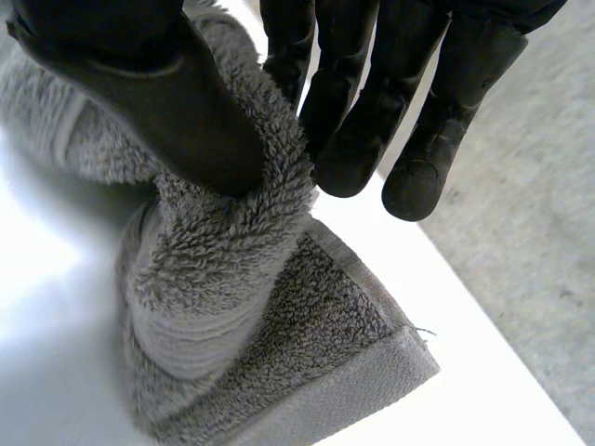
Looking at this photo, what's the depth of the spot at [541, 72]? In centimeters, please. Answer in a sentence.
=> The camera sees the spot at [541, 72] at a depth of 50.2 cm.
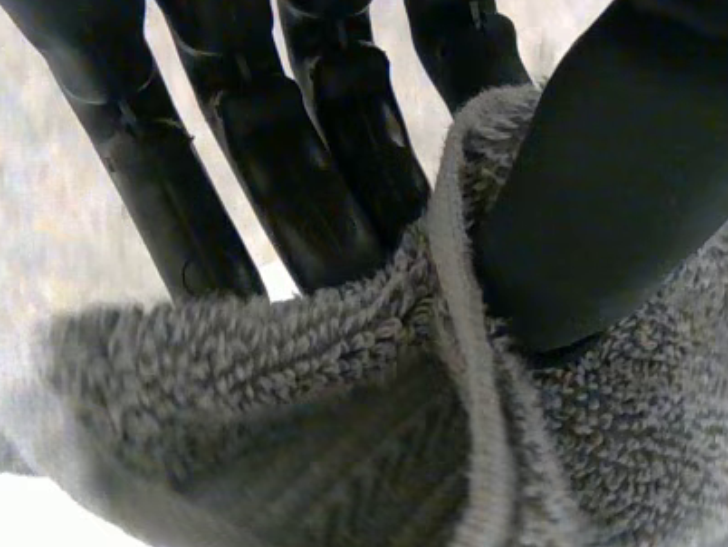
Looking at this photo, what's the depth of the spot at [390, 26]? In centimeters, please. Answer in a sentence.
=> The camera sees the spot at [390, 26] at a depth of 66.8 cm.
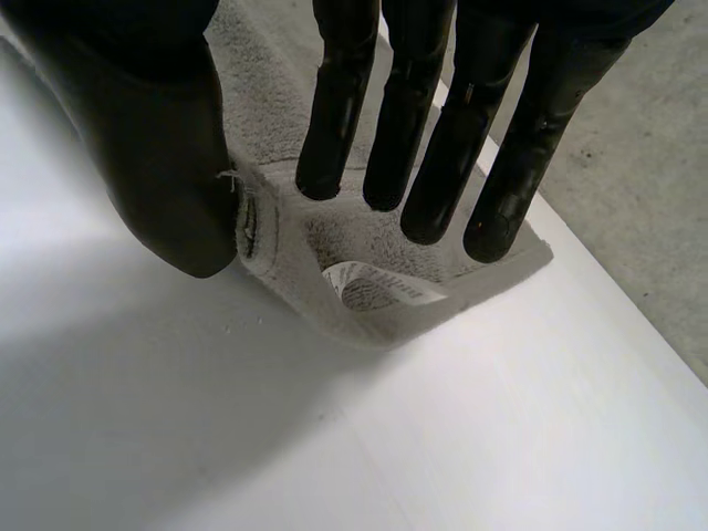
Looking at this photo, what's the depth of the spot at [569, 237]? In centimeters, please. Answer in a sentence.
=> The camera sees the spot at [569, 237] at a depth of 56.4 cm.
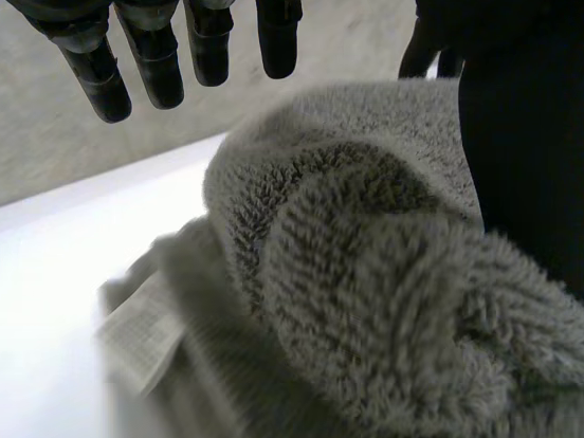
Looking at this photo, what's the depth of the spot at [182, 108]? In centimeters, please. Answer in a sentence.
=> The camera sees the spot at [182, 108] at a depth of 64.7 cm.
